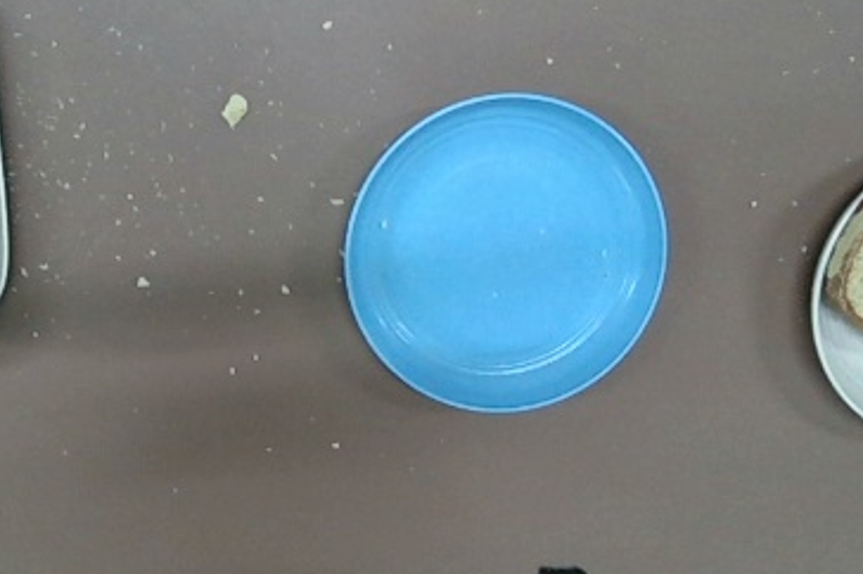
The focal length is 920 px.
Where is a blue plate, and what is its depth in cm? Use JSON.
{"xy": [506, 236], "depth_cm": 58.0}
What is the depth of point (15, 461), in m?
0.597
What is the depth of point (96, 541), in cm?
61.0
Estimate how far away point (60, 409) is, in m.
0.592
